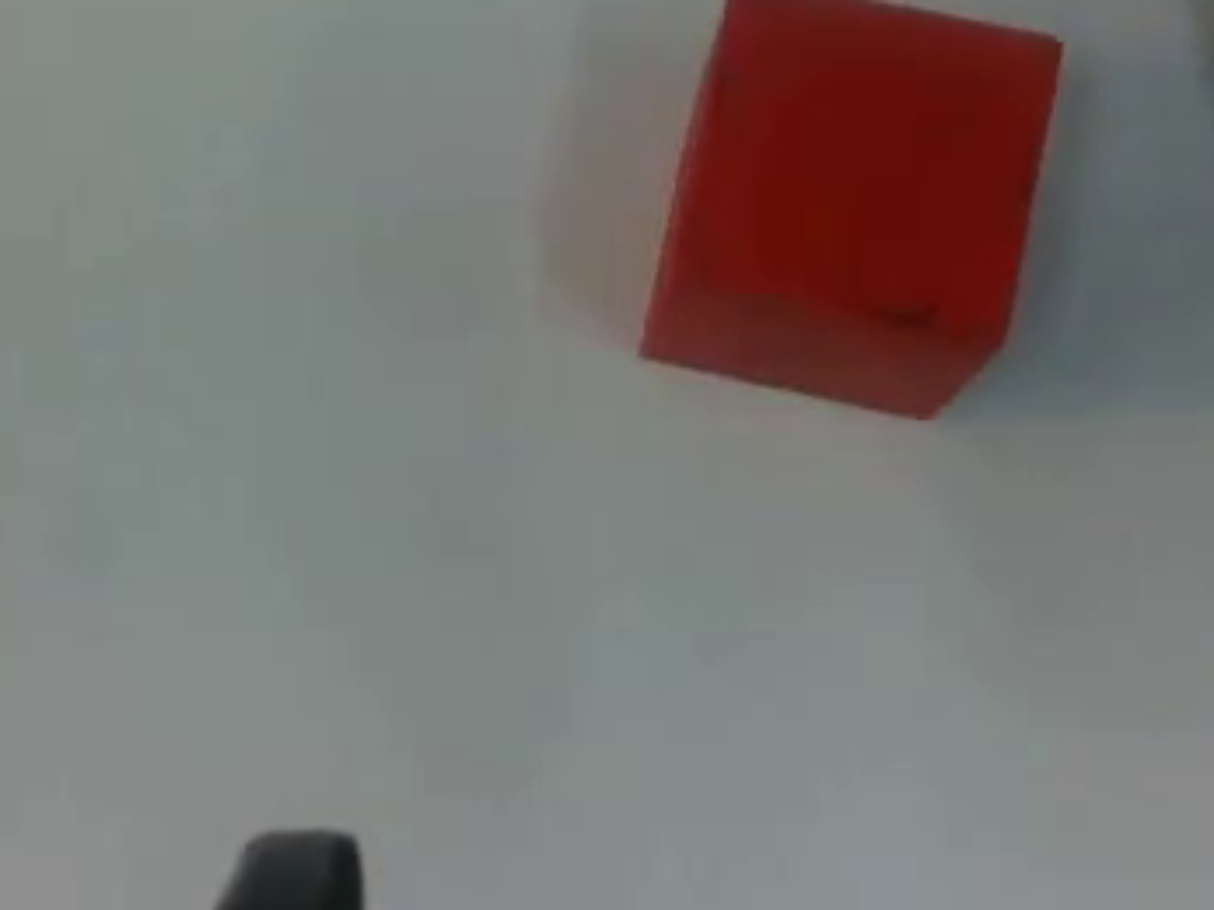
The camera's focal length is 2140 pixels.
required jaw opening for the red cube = 2 in
